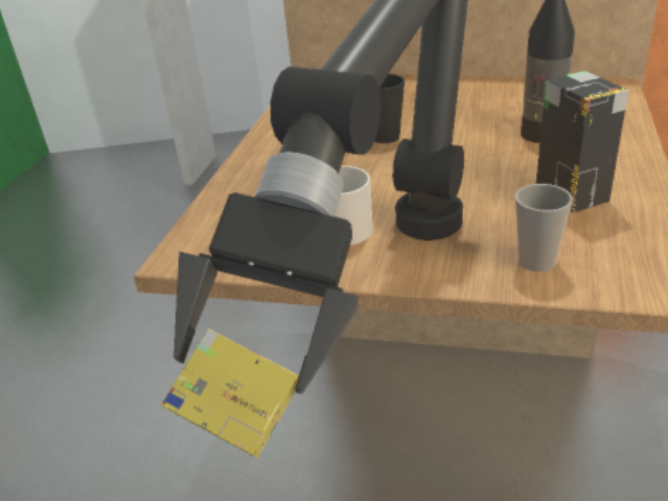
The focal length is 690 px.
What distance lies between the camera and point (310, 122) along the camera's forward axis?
0.633 meters

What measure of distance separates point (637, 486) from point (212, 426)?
1316mm

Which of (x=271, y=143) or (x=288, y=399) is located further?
(x=271, y=143)

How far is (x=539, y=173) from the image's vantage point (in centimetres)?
106.1

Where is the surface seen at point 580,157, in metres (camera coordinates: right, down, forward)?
(0.350, -0.131, 0.961)

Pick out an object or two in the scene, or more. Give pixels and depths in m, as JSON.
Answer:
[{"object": "box", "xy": [580, 136], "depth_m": 0.947}, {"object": "cup", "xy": [541, 225], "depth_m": 0.848}, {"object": "bottle", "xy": [546, 48], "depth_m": 1.127}]

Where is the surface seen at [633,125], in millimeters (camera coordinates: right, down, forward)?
(555, -233, 1253)

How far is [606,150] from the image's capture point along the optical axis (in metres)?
0.975

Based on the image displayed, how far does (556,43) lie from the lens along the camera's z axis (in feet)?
3.668

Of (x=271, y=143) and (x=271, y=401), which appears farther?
(x=271, y=143)

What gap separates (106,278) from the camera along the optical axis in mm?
2412

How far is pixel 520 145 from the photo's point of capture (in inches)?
47.94

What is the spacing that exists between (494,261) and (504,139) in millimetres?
394

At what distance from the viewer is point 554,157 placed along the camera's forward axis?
3.337 feet

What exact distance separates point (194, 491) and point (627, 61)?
1.366 metres

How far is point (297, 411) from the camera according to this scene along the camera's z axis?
181.4 cm

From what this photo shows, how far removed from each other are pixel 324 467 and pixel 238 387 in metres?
1.170
